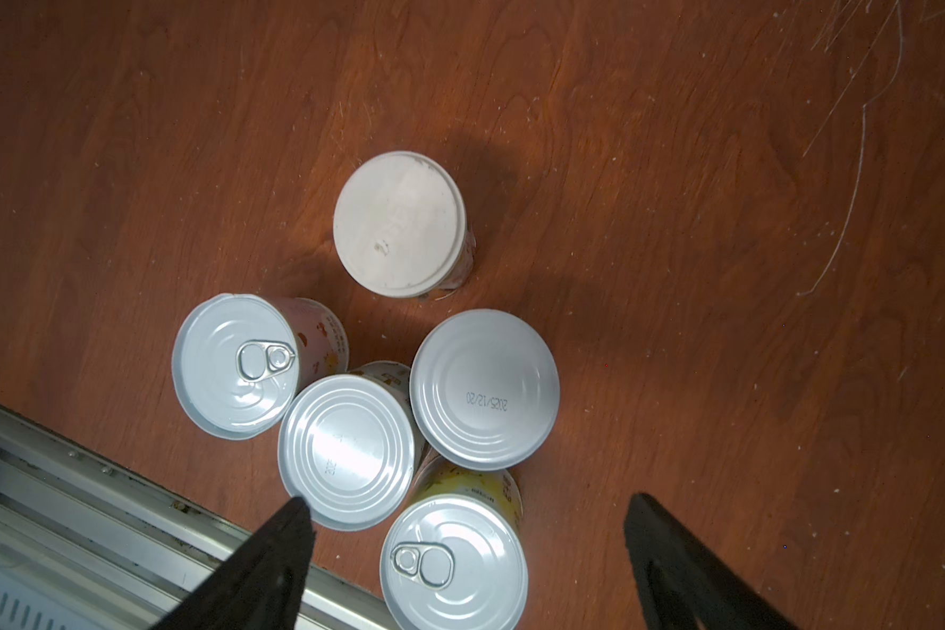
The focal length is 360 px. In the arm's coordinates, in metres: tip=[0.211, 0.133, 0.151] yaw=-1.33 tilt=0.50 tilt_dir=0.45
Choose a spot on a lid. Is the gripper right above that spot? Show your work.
Lid: pixel (483, 370)
Spot straight below the gripper: (483, 422)
Error right in the image ≈ 0.000 m
Error up in the image ≈ 0.025 m
Image right, in the arm's axes = (cos(yaw), sin(yaw)) = (cos(-1.33), sin(-1.33)) = (0.238, -0.971)
Image up, in the arm's axes = (-sin(yaw), cos(yaw)) = (0.971, 0.238)
Move = error right × image right + error up × image up = 0.000 × (0.238, -0.971) + 0.025 × (0.971, 0.238) = (0.024, 0.006) m
New position = tip + move = (0.211, 0.133) + (0.024, 0.006) = (0.235, 0.139) m
Distance to move = √(0.024² + 0.006²) = 0.025 m
Lined up (within 0.02 m)? 0.025 ≥ 0.02, so no
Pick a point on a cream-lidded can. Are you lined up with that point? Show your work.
Cream-lidded can: pixel (253, 346)
Spot straight below the gripper: (483, 422)
Error right in the image ≈ -0.124 m
Error up in the image ≈ 0.036 m
Image right, in the arm's axes = (cos(yaw), sin(yaw)) = (cos(-1.33), sin(-1.33)) = (0.238, -0.971)
Image up, in the arm's axes = (-sin(yaw), cos(yaw)) = (0.971, 0.238)
Move = error right × image right + error up × image up = -0.124 × (0.238, -0.971) + 0.036 × (0.971, 0.238) = (0.005, 0.129) m
New position = tip + move = (0.211, 0.133) + (0.005, 0.129) = (0.216, 0.262) m
Distance to move = √(0.005² + 0.129²) = 0.129 m
Lined up (within 0.02 m)? 0.129 ≥ 0.02, so no
